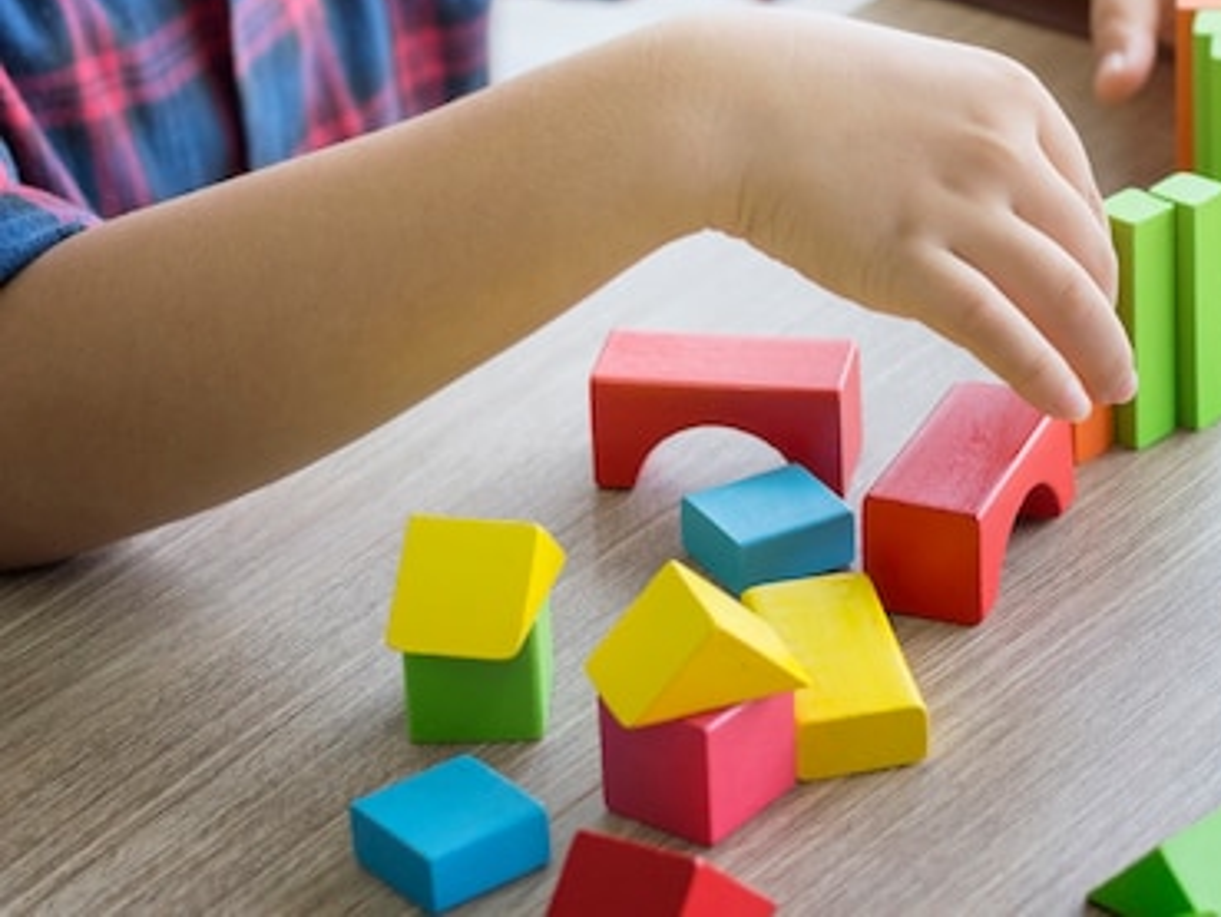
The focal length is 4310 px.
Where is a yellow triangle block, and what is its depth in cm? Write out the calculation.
Pixel: (686, 653)
Edges: (590, 660), (789, 647)
Span in the image = sqrt((789 - 590)**2 + (660 - 647)**2) = 199 px
Physical span ~ 3.9 cm
Depth = focal length * physical span / span in the image = 4310 * 3.9 / 199 = 84.5 cm
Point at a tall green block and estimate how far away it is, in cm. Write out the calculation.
Pixel: (1146, 312)
Edges: (1143, 190), (1149, 445)
Span in the image = sqrt((1149 - 1143)**2 + (445 - 190)**2) = 255 px
Physical span ~ 5.7 cm
Depth = focal length * physical span / span in the image = 4310 * 5.7 / 255 = 96.3 cm
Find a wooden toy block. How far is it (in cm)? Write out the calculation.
Pixel: (726, 395)
Edges: (590, 395), (861, 402)
Span in the image = sqrt((861 - 590)**2 + (402 - 395)**2) = 271 px
Physical span ~ 6.0 cm
Depth = focal length * physical span / span in the image = 4310 * 6.0 / 271 = 95.4 cm
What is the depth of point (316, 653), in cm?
90.1
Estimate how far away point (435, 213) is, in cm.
94.6
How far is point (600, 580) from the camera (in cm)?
92.3
